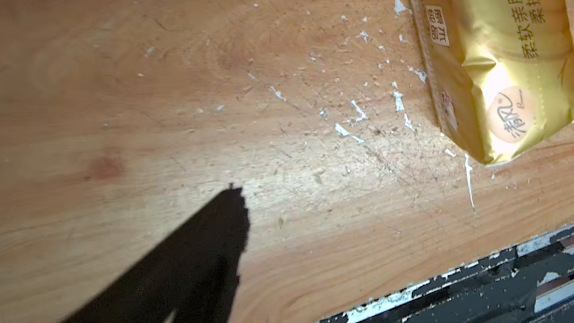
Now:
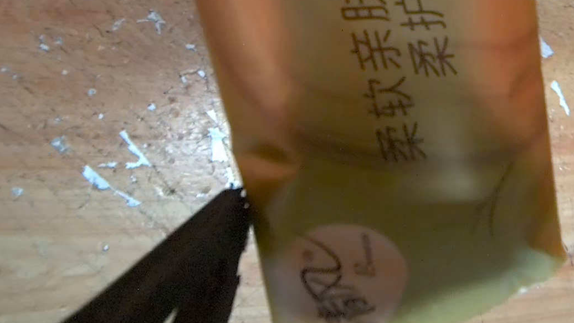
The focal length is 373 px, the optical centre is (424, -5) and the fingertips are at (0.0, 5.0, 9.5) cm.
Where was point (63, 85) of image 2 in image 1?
[323, 78]
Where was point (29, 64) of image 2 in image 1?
[306, 70]
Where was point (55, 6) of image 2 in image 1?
[317, 35]
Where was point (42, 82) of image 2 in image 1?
[313, 79]
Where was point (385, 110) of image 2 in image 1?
[524, 37]
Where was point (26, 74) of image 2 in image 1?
[305, 75]
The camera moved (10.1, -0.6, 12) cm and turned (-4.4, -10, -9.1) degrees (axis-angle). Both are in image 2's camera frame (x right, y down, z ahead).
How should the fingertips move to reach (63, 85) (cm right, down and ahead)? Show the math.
In image 1: (323, 78)
Lens distortion: small
Corrected for the turn = (323, 78) rotated by (4.4, 10, 9.1) degrees = (382, 35)
Shift in x = 382 - 63 = 319 px
Pixels from centre = 382 - 424 = -42 px
Depth = (focal length * move right - pixels from centre * move ahead) / shift = (373 * 10.1 - (-42) * 12) / 319 = (3767.3 - (-504)) / 319 = 4271.3 / 319 = 13.4 cm
Right of the camera = (x - centre x) * depth / focal length = (63 - 424) * 13.4 / 373 = -13.0 cm
Down from the camera = (y - centre y) * depth / focal length = (85 - (-5)) * 13.4 / 373 = 3.2 cm
From the fingertips = (right, down, depth) - fingertips = (-13.0, 3.2, 13.4) - (0.0, 5.0, 9.5) = (-13.0, -1.8, 3.9) cm
Between the fingers? no
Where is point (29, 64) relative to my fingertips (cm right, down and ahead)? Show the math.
In image 1: (306, 70)
Lens distortion: small
Corrected for the turn = (306, 70) rotated by (4.4, 10, 9.1) degrees = (368, 25)
Shift in x = 368 - 29 = 339 px
Pixels from centre = 368 - 424 = -56 px
Depth = (focal length * move right - pixels from centre * move ahead) / shift = (373 * 10.1 - (-56) * 12) / 339 = (3767.3 - (-672)) / 339 = 4439.3 / 339 = 13.1 cm
Right of the camera ~ -14.0 cm
Down from the camera ~ 2.3 cm
From the fingertips = (right, down, depth) - fingertips = (-14.0, 2.3, 13.1) - (0.0, 5.0, 9.5) = (-14.0, -2.7, 3.6) cm
Between the fingers? no
